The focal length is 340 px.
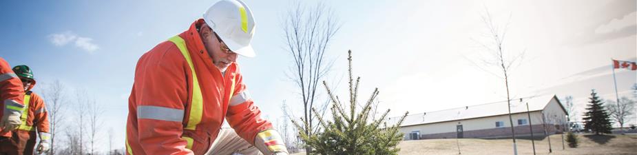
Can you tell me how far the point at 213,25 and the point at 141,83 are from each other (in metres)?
0.54

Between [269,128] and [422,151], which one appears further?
[422,151]

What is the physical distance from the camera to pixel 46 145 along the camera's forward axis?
5098 millimetres

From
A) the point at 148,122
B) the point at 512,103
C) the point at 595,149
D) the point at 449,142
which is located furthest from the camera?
the point at 512,103

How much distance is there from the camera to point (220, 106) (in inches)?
89.9

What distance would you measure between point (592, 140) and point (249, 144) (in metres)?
43.2

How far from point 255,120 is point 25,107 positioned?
4474mm

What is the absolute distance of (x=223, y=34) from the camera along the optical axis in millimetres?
2100

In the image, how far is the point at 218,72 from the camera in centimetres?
227

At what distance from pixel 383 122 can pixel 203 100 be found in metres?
4.02

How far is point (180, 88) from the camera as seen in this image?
1.97 m

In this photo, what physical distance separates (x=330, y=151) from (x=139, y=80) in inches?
126

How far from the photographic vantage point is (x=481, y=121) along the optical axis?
45.1 meters

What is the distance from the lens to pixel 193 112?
2.05 meters

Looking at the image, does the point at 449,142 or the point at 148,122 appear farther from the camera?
the point at 449,142

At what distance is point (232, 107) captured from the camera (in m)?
2.62

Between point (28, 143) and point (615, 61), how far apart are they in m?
61.0

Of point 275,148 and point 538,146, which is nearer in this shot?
point 275,148

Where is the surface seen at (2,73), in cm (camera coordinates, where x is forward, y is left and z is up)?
(413, 386, 5)

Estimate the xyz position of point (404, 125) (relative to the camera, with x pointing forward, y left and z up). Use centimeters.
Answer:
(5603, -1424, -786)

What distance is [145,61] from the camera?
2062mm

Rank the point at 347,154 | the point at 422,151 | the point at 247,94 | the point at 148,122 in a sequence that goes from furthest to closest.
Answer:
the point at 422,151 > the point at 347,154 > the point at 247,94 > the point at 148,122

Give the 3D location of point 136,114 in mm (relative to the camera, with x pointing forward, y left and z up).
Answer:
(2104, 1129, -231)
